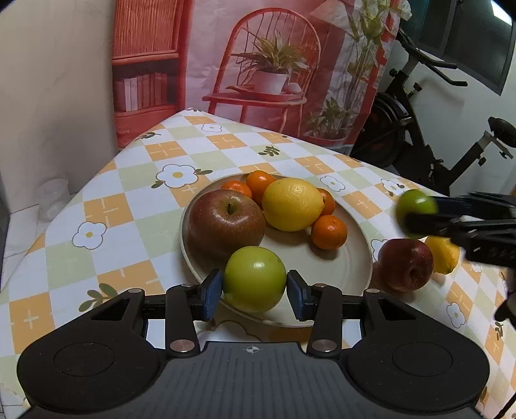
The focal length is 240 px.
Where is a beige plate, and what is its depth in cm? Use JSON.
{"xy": [348, 274], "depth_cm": 21.0}
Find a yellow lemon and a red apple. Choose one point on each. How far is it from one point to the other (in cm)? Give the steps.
Yellow lemon: at (292, 205), depth ~ 21.3 cm
Red apple: at (405, 264), depth ~ 18.5 cm
Offset in the image plane ~ 11.6 cm
Depth offset = 21.3 - 18.5 = 2.8 cm
Total distance = sqrt(offset in the image plane**2 + depth offset**2) = sqrt(11.6**2 + 2.8**2) = 11.9 cm
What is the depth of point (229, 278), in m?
0.133
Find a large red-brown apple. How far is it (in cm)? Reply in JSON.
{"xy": [226, 221], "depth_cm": 17.2}
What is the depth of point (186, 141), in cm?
35.2
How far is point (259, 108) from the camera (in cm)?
76.5
